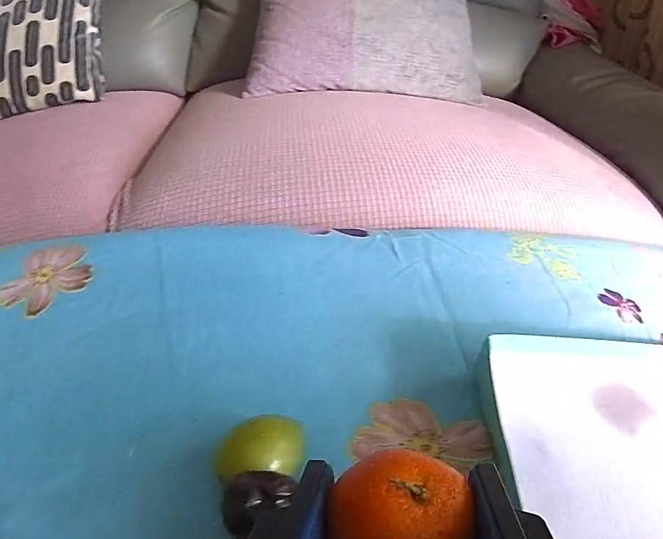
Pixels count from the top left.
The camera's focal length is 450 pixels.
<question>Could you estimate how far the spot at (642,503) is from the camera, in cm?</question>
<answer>19.4</answer>
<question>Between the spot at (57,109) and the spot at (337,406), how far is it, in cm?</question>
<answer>72.1</answer>
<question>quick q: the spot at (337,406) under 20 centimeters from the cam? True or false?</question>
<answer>False.</answer>
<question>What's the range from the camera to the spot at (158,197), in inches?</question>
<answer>17.6</answer>
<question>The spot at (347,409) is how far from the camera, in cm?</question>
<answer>24.8</answer>
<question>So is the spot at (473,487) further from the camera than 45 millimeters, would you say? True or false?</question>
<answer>True.</answer>
